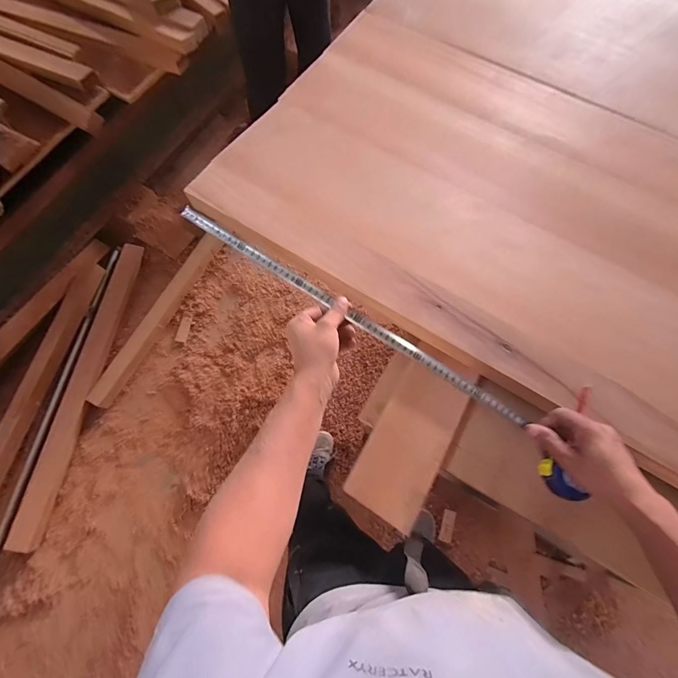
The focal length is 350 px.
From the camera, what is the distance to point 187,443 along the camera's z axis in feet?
4.66

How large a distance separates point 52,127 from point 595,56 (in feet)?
5.89

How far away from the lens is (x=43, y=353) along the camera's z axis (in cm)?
152.7

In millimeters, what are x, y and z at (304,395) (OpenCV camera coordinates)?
(-40, 67, 410)

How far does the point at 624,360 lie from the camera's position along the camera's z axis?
645 millimetres

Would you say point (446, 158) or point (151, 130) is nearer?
point (446, 158)

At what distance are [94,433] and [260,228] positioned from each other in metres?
1.25

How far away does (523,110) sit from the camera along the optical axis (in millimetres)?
843

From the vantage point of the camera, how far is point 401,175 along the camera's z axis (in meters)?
0.78

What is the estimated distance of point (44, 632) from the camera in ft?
3.81

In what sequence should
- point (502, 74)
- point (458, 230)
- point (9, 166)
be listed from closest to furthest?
point (458, 230), point (502, 74), point (9, 166)

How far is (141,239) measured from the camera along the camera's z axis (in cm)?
167.9

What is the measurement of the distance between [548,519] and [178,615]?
63.6 cm

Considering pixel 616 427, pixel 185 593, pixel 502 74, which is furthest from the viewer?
pixel 502 74

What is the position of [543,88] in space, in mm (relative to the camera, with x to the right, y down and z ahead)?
(489, -598, 841)

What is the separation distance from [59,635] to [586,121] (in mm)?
2161

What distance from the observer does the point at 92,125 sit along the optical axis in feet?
4.15

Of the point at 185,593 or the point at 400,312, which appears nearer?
the point at 185,593

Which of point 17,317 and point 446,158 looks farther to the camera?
point 17,317

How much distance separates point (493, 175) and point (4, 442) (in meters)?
1.92

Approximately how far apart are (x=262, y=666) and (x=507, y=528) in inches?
51.54

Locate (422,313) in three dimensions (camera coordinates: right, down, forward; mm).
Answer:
(161, -49, 671)

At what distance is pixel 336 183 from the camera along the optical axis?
78.3cm
